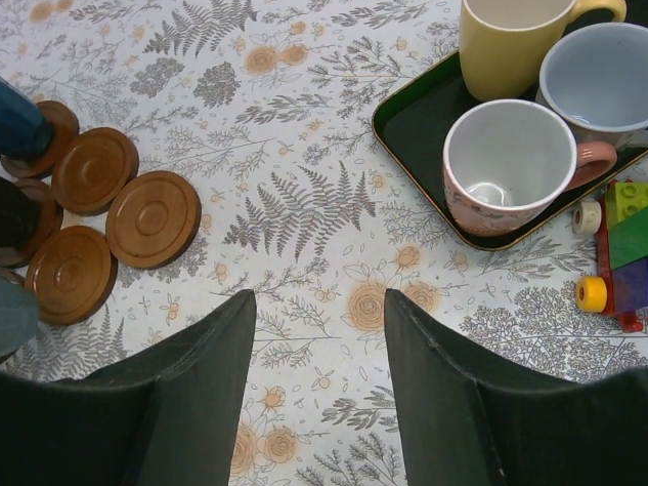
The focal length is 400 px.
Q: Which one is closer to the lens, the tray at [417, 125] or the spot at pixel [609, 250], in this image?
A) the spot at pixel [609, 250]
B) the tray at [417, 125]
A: A
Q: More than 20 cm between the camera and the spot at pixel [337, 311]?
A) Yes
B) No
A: A
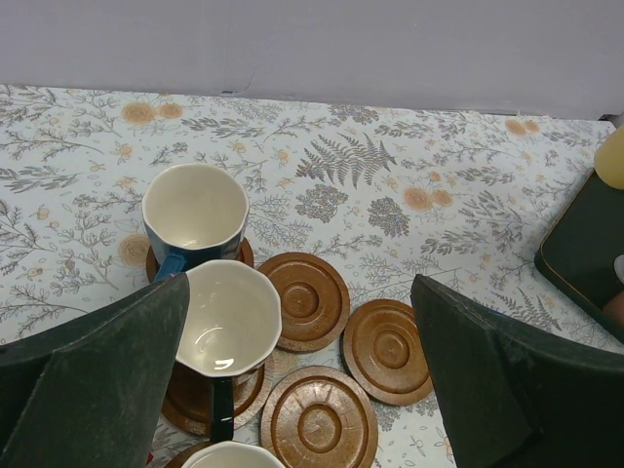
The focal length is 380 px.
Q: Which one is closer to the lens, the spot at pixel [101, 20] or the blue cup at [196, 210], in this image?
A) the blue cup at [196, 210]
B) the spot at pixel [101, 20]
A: A
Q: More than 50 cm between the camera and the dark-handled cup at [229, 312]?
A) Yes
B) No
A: B
